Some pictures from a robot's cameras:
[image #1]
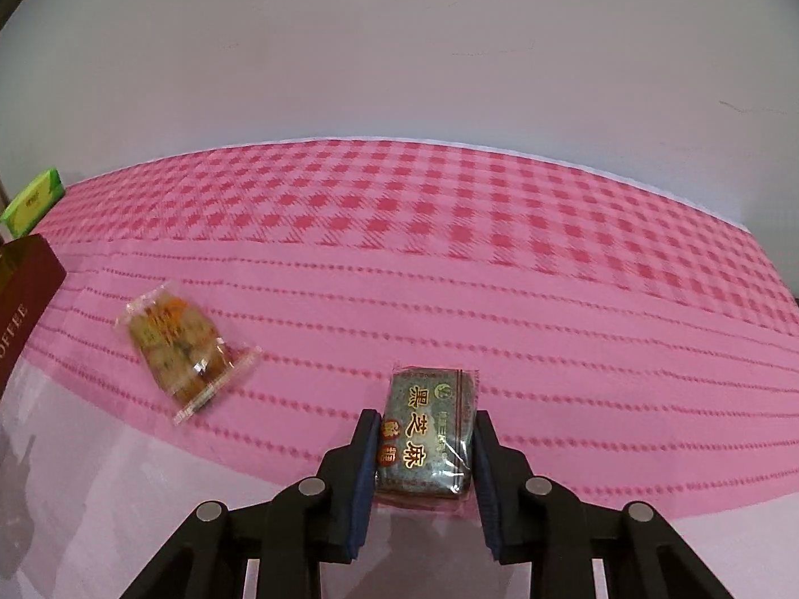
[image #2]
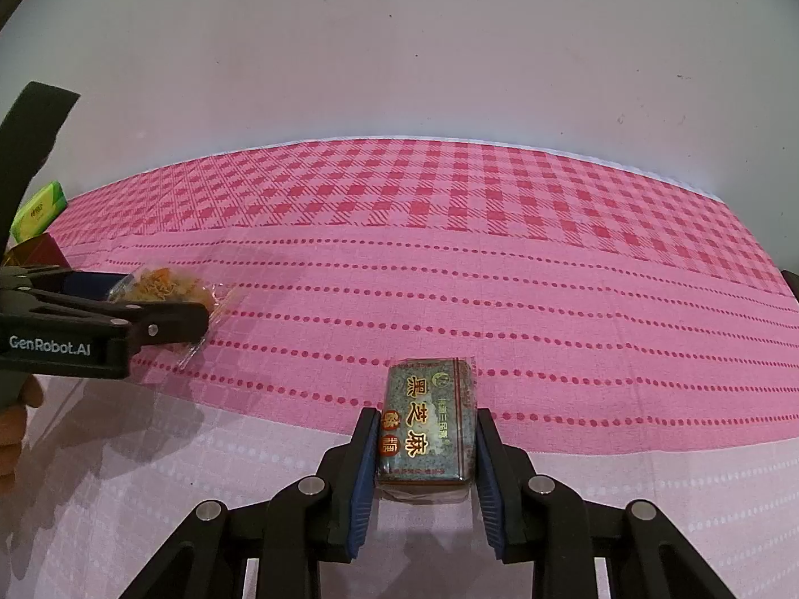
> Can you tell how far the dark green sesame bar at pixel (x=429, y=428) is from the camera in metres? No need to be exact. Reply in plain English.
I'd say 0.11 m.
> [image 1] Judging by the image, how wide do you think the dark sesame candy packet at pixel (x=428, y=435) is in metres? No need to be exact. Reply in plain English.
Close to 0.03 m.
